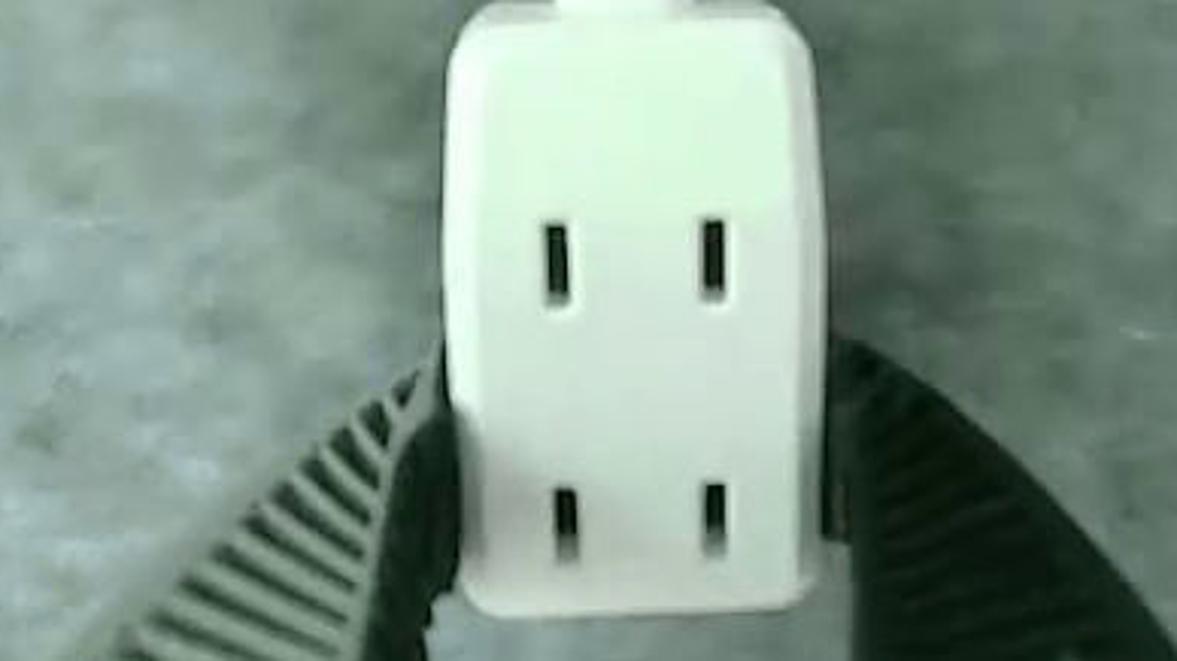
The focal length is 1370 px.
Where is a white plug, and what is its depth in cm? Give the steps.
Location: (635, 228)
Edge pixels: (444, 263), (823, 263)
Apparent span = 823 - 444 = 379 px
Real span: about 2.9 cm
Distance from the camera = focal length * real span / apparent span = 1370 * 2.9 / 379 = 10.5 cm
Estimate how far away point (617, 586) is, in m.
0.109
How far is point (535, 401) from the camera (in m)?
0.107
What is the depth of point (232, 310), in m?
0.123
